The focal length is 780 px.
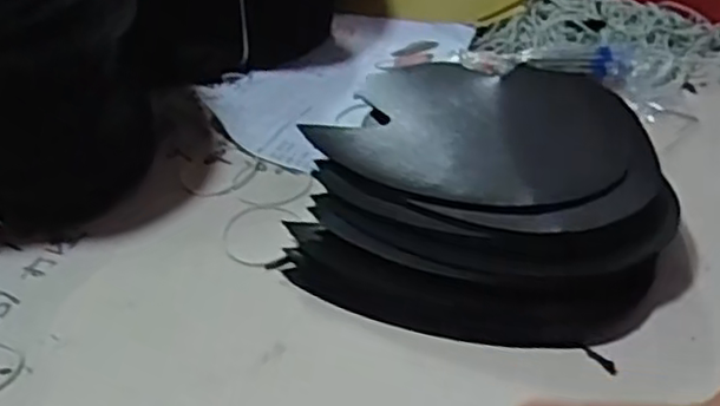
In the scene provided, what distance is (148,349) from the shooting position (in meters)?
0.410

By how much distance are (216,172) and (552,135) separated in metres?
0.222

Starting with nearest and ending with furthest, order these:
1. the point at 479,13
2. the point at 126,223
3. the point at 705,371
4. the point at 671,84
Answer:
the point at 705,371 → the point at 126,223 → the point at 671,84 → the point at 479,13

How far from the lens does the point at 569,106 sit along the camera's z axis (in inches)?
19.49

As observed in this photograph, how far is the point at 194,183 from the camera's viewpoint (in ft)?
1.701

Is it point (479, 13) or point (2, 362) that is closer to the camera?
point (2, 362)

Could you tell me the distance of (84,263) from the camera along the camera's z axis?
0.462 metres

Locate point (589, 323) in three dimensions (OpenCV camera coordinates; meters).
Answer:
(0.115, 0.060, 0.395)

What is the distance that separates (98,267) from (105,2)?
0.156m

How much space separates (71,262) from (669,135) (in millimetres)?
389

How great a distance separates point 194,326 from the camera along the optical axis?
1.391 ft

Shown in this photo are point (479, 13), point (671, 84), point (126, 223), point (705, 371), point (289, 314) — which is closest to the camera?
point (705, 371)

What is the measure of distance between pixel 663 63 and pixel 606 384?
0.297 metres

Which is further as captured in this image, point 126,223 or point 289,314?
point 126,223

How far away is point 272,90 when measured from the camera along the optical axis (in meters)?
0.606

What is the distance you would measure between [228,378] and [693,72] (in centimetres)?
41.1

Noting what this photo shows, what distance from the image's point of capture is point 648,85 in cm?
56.5

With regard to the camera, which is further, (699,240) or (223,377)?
(699,240)

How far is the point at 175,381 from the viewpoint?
39.4 cm

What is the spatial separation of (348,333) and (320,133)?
0.410ft

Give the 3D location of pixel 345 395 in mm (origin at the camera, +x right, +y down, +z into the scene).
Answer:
(-7, 93, 381)

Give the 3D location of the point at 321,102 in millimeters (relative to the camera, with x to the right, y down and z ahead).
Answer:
(-30, -78, 601)

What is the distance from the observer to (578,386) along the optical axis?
38.2cm
